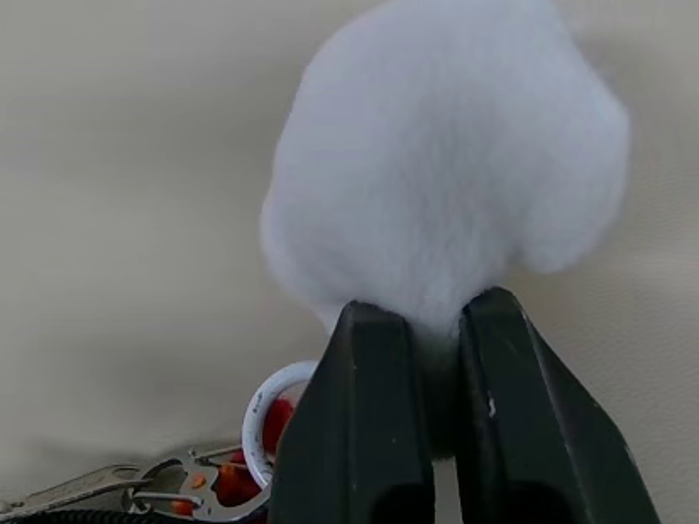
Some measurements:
1. How far does the camera sit from the fluffy white pompom at column 445, row 149?
7.7 cm
2. I'd like the distance from the camera to the surface at column 376, row 203.
7.7 cm
3. Which is further into the scene, the surface at column 510, row 249 or the surface at column 34, row 507?
the surface at column 34, row 507
4. Tell me the distance from the viewpoint to the surface at column 527, row 14.
8.1 cm
5. how far away is the surface at column 376, row 169 from the camera in this shot
7.7 cm
